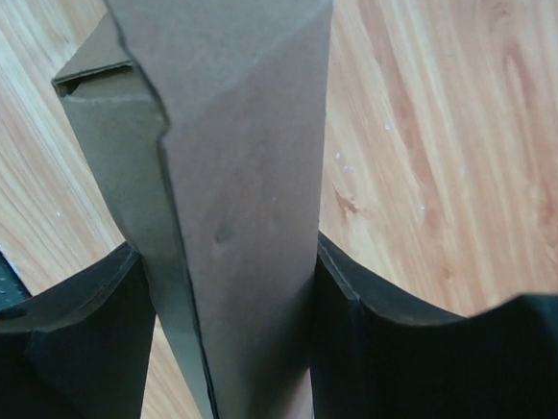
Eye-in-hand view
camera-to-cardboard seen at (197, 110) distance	2.4 inches
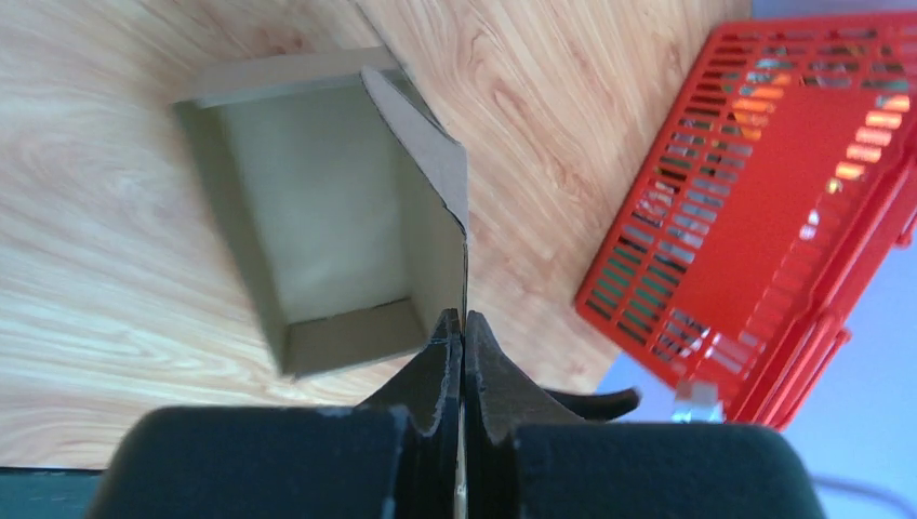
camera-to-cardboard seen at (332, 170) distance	11.7 inches
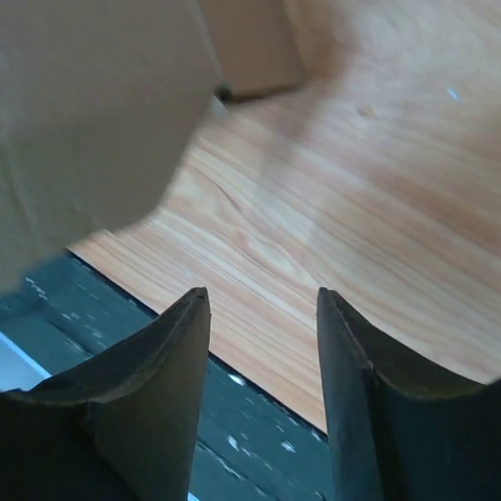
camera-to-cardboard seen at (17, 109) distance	3.7 inches
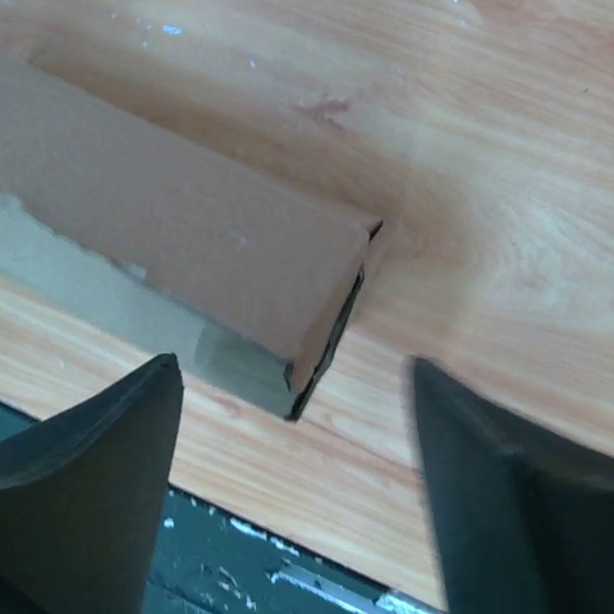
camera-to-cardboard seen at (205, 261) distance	5.9 inches
